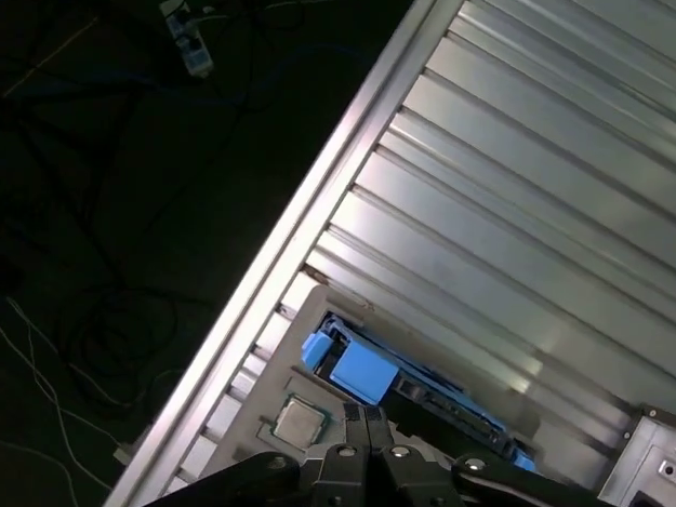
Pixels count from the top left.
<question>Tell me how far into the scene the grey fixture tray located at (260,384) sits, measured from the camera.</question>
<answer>The grey fixture tray located at (260,384) sits about 34.4 cm away.</answer>
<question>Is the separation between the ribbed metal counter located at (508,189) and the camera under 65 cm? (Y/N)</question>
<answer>Y.</answer>
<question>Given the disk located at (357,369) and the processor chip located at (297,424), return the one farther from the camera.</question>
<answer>The processor chip, I'd say.</answer>
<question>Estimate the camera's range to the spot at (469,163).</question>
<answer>Roughly 36.6 cm.</answer>
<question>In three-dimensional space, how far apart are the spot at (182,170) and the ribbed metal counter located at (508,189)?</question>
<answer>It's about 101.6 cm.</answer>
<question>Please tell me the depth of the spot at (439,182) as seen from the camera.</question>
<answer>Around 36.5 cm.</answer>
